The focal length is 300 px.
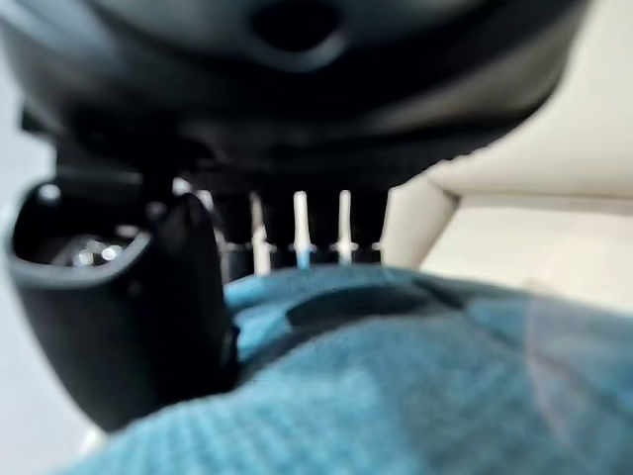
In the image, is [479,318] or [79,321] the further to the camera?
[479,318]

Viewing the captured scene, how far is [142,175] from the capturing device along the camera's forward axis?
7.0cm

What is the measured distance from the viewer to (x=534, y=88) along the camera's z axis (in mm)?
60

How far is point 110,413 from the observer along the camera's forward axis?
0.078m

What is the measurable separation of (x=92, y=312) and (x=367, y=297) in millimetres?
75

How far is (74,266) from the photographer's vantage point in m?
0.067

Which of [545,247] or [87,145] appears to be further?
[545,247]

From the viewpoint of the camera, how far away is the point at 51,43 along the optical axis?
0.044 meters

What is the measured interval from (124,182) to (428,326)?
8.7cm

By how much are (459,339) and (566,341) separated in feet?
0.094

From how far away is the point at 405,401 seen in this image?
2.54 inches

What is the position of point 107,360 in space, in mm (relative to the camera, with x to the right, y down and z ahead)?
(-49, 27, 71)

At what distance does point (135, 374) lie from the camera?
0.243 feet

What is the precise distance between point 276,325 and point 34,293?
5.9 cm

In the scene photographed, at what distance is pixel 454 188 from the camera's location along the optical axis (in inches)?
23.59

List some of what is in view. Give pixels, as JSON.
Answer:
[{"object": "blue cloth", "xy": [396, 396]}]

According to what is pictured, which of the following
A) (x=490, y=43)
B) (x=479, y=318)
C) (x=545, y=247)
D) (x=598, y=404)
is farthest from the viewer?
(x=545, y=247)

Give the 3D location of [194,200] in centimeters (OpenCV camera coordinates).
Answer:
(-3.2, -1.3, 7.9)
